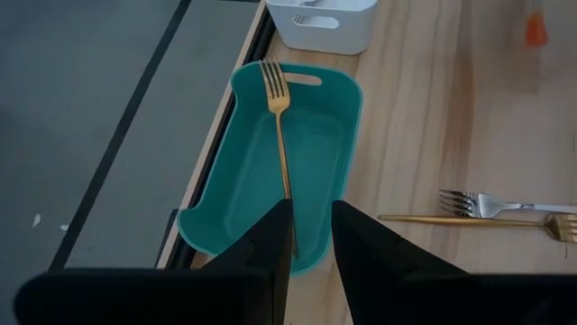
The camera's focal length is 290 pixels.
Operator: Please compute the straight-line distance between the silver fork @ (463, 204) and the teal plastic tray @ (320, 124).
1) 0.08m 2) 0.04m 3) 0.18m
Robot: 3
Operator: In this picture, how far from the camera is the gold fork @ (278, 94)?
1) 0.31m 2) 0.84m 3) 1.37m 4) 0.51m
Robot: 1
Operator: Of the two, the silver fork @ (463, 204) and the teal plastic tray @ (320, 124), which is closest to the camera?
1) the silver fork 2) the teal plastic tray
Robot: 1
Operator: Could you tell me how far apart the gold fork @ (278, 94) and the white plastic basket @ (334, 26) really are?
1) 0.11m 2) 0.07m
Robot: 1
